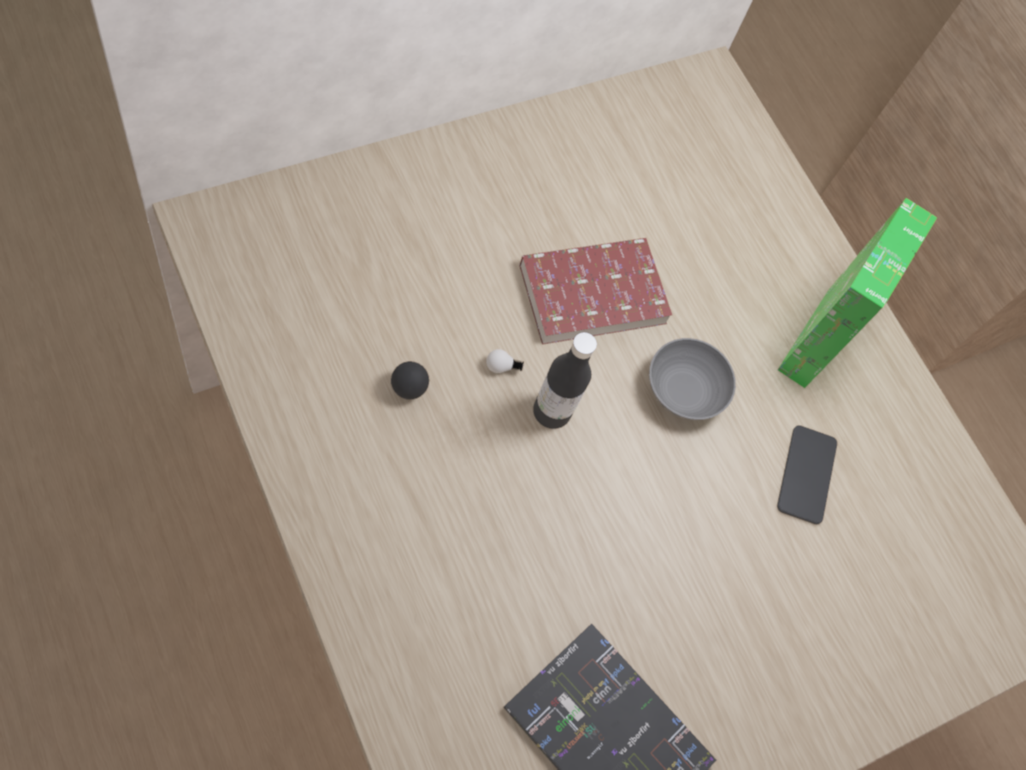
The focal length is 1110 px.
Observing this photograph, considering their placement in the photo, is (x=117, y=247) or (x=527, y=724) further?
(x=117, y=247)

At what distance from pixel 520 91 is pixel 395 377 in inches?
22.99

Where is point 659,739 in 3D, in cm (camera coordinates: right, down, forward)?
(19.7, 47.5, 148.8)

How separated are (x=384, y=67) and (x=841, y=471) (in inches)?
36.60

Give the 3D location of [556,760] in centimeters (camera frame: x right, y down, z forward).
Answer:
(5.7, 49.2, 145.6)

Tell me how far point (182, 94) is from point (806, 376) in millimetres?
1014

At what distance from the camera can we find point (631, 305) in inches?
68.44

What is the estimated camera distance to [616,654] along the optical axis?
1.526 meters

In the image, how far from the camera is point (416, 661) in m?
1.494

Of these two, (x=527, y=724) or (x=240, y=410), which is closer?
(x=527, y=724)

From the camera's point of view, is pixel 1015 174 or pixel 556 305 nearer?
pixel 556 305

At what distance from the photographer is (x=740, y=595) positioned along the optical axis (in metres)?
1.604

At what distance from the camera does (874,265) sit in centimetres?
154.2

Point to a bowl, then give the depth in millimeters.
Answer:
(692,379), 1732 millimeters

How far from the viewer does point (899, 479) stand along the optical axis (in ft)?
5.649

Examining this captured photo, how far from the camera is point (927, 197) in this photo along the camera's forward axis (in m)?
2.440

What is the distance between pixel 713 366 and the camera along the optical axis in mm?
1727

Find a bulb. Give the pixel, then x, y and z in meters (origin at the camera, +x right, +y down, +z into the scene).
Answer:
[503,362], at (-0.015, -0.034, 1.661)

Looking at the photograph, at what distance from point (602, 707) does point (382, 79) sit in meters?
0.972
